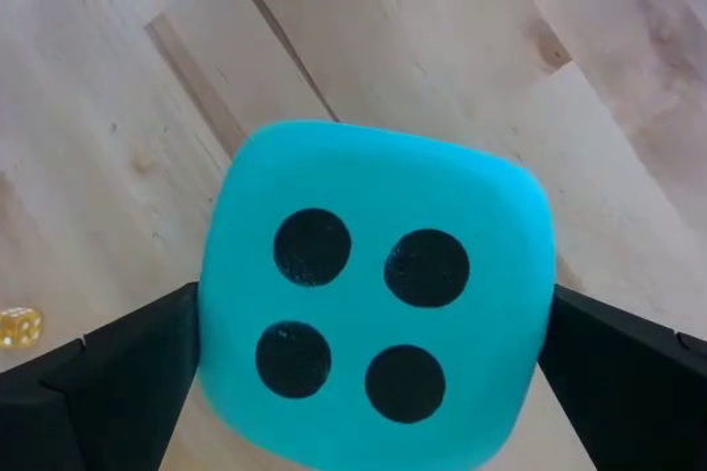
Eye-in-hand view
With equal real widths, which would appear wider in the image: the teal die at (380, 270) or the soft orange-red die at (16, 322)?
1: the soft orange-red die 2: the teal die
2
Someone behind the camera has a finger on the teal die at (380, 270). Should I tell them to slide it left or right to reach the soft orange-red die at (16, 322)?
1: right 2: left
2
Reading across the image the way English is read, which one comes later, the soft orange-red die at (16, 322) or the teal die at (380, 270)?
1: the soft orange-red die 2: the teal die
2
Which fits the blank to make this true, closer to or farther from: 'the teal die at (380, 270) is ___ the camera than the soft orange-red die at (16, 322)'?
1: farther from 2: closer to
2
